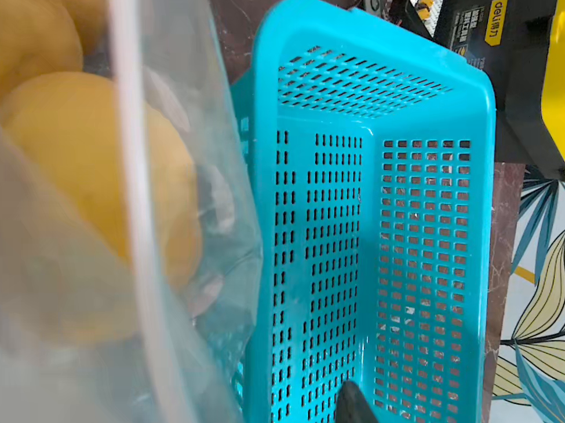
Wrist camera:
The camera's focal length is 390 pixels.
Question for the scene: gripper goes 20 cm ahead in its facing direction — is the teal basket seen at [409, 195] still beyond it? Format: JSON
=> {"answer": true}
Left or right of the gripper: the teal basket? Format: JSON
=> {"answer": "right"}
